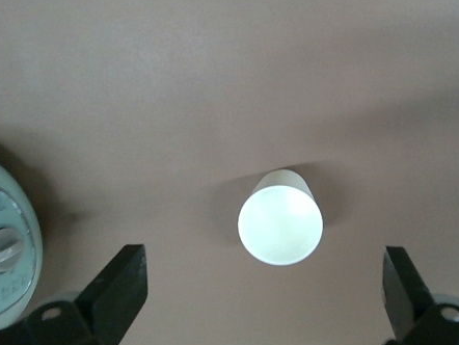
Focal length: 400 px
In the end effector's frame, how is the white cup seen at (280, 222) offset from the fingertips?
Right: 0.2 centimeters, down: 5.2 centimeters and forward: 19.8 centimeters.
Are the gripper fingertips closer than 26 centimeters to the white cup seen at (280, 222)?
Yes.
